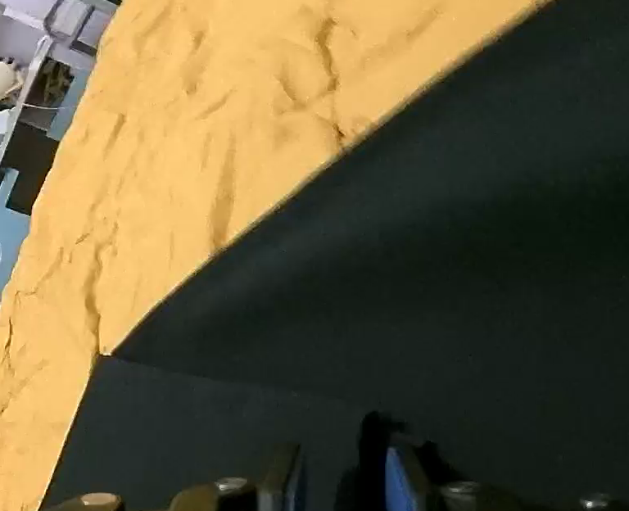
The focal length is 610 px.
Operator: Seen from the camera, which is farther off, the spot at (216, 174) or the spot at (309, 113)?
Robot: the spot at (216, 174)
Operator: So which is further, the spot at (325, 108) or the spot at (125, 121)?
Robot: the spot at (125, 121)
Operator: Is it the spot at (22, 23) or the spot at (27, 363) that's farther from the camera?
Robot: the spot at (22, 23)
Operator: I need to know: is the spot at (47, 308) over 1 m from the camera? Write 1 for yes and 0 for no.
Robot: 0
